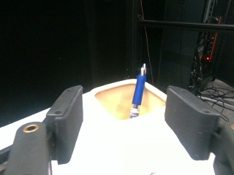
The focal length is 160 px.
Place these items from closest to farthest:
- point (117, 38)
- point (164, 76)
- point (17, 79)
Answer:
point (17, 79), point (117, 38), point (164, 76)

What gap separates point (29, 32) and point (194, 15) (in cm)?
109.9

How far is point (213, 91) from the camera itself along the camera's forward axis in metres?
1.740

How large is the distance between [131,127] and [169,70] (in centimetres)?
128.3

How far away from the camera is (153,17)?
3.778 ft

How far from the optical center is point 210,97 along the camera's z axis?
1.635 m

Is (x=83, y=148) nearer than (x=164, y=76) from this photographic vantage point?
Yes

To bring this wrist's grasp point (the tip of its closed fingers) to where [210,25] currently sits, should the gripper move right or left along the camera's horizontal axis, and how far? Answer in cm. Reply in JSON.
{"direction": "right", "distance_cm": 47.9}

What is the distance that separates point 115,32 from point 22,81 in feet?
2.409

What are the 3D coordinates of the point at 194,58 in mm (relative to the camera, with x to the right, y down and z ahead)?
(654, -243, 1375)

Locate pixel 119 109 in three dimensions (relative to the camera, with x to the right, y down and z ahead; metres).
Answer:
(0.003, 0.033, 0.235)

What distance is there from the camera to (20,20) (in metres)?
0.793

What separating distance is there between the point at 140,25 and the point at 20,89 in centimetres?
92.0

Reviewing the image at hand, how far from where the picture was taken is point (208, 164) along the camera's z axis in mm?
232

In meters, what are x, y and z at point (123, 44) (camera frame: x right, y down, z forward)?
(0.055, -0.351, 1.310)

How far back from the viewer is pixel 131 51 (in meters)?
1.274

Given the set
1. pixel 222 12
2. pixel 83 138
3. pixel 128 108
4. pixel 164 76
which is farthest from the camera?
pixel 222 12

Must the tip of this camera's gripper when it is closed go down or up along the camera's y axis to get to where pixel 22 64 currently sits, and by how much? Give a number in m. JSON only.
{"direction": "up", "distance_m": 0.137}

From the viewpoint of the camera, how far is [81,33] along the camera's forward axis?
1.042 metres

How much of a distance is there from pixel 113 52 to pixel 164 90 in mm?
571

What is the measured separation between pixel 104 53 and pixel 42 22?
19.37 inches

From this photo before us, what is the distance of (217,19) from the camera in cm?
156.9

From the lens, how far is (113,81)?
1361 millimetres

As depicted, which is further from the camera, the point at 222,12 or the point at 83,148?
the point at 222,12

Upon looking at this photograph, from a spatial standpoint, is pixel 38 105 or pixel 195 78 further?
pixel 195 78

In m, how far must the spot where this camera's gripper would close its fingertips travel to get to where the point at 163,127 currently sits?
0.084

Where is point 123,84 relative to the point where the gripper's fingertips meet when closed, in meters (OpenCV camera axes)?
(0.007, -0.010, 0.112)
